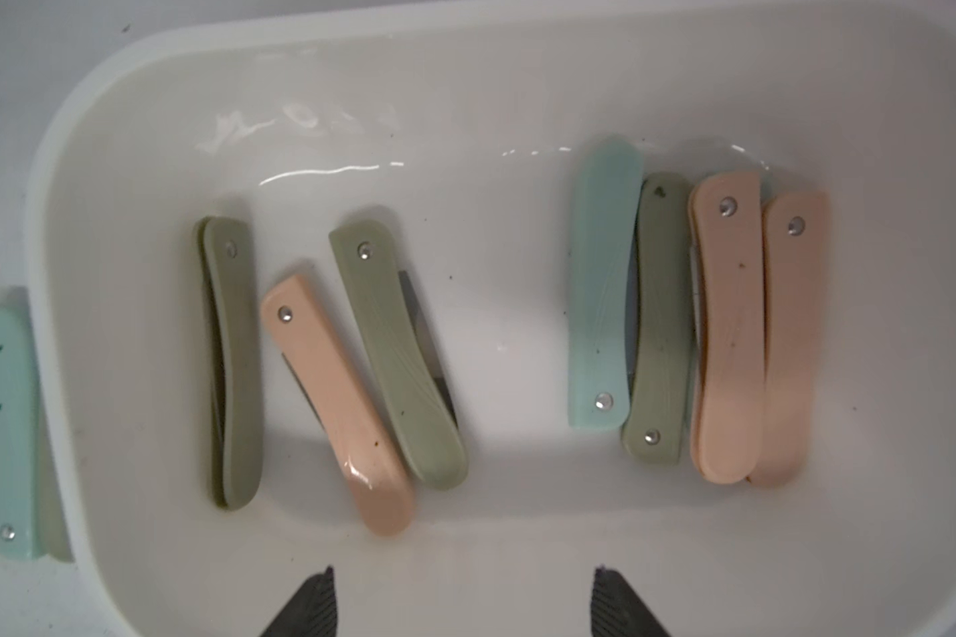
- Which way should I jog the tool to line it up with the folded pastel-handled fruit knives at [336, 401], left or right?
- left
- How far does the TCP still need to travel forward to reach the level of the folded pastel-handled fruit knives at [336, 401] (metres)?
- 0.080 m
